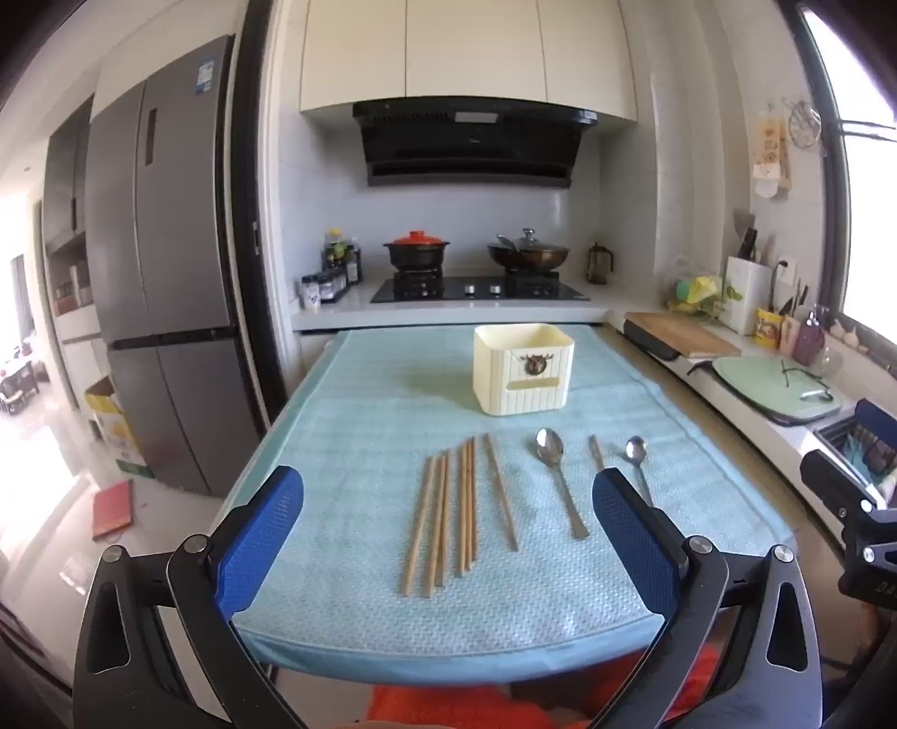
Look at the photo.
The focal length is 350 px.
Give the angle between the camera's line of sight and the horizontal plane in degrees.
24
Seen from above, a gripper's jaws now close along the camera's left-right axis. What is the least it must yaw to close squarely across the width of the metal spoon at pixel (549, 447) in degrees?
2
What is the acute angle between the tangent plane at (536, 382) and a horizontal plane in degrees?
88
